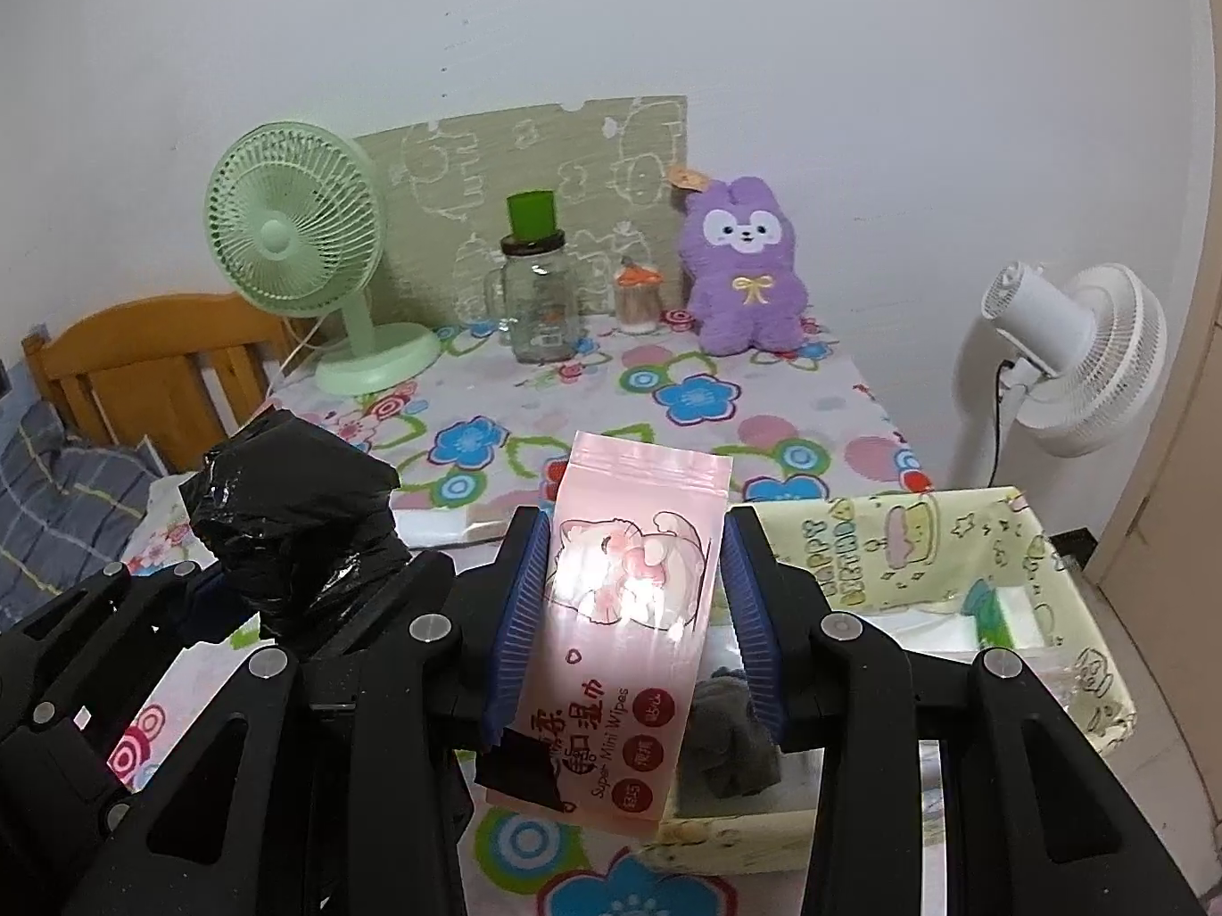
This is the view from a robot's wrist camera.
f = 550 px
If you crop this photo from the top edge downward, is the purple plush the last of the two to be cut away, compared with the cartoon tissue pack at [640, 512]?
A: no
B: yes
Answer: A
If the cartoon tissue pack and the purple plush swapped places, would the cartoon tissue pack end up farther from the camera than it is now?
A: no
B: yes
Answer: B
